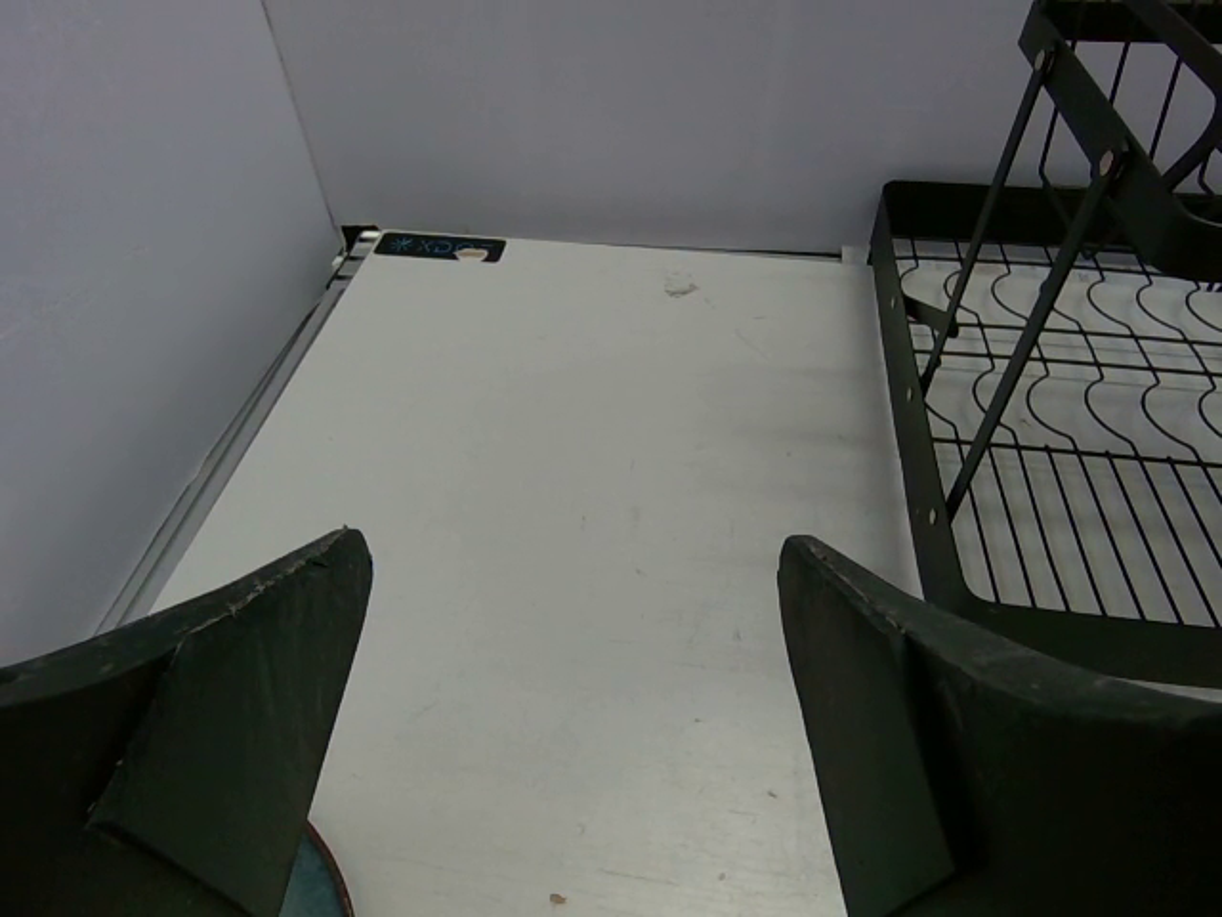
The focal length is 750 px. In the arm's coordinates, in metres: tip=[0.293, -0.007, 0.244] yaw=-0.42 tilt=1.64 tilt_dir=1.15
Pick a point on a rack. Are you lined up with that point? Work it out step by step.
Rack: pixel (1037, 495)
Going straight down, the gripper lands at: (582, 877)
Offset right in the picture ≈ 0.267 m
Offset up in the picture ≈ 0.200 m
Picture right, in the arm's axes = (cos(yaw), sin(yaw)) = (cos(-0.42), sin(-0.42)) = (0.913, -0.408)
Picture up, in the arm's axes = (-sin(yaw), cos(yaw)) = (0.408, 0.913)
Move = offset right * picture right + offset up * picture up = 0.267 * (0.913, -0.408) + 0.200 * (0.408, 0.913) = (0.325, 0.074) m
New position = tip + move = (0.293, -0.007) + (0.325, 0.074) = (0.618, 0.067) m
Distance to move = sqrt(0.325^2 + 0.074^2) = 0.333 m
Lined up (within 0.02 m)? 0.333 >= 0.02, so no
